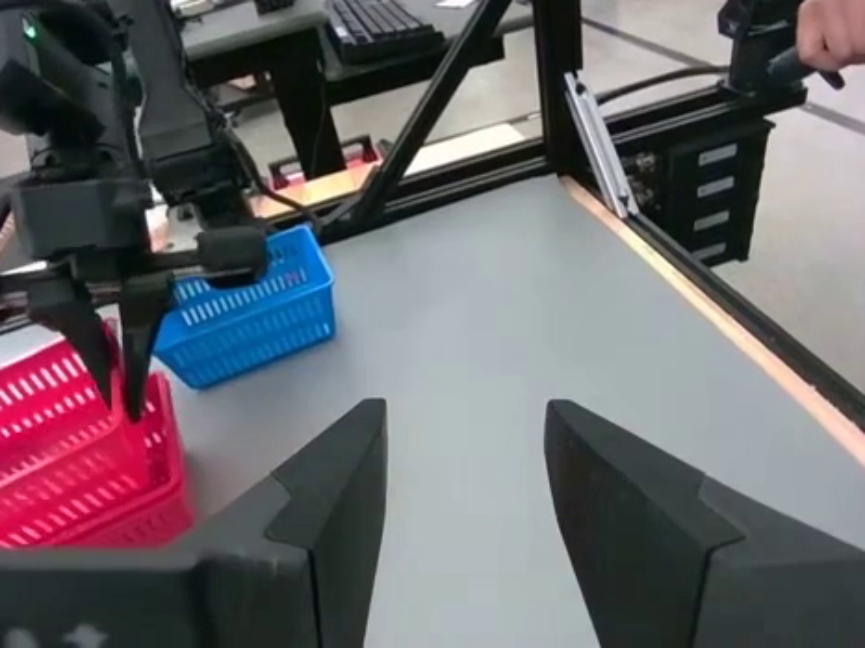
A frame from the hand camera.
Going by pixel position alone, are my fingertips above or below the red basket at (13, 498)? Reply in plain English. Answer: The fingertips appear above the red basket at (13, 498) in the image.
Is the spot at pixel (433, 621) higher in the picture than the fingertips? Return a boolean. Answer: False.
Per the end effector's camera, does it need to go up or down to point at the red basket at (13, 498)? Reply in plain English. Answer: To be aimed dead at the red basket at (13, 498), I should move in my camera view down.
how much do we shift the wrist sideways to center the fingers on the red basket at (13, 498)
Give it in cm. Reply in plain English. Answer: Measured left/right from the fingertips, the red basket at (13, 498) sits 23.7cm to the left.
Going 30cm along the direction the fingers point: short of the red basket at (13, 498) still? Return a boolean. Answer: false
